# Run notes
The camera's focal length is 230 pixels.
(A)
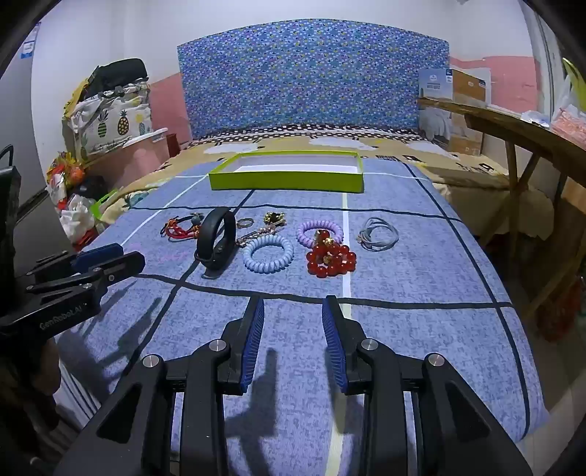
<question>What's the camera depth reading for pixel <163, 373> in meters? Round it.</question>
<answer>0.06 m.</answer>
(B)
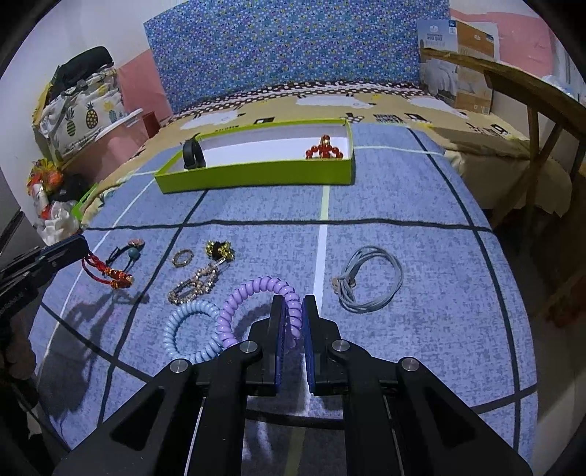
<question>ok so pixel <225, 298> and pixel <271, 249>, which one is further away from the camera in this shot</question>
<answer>Pixel <271, 249>.</answer>
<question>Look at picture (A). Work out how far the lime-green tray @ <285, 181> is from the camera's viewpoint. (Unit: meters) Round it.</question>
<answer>0.37 m.</answer>
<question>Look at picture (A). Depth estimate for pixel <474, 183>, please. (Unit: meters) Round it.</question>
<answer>0.56 m.</answer>
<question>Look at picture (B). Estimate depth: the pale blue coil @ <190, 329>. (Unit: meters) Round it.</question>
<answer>0.15 m.</answer>
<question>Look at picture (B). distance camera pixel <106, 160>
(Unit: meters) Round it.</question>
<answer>0.79 m.</answer>
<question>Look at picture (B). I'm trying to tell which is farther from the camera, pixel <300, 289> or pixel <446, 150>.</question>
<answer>Pixel <446, 150>.</answer>
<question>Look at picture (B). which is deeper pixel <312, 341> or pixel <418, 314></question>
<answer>Pixel <418, 314>.</answer>
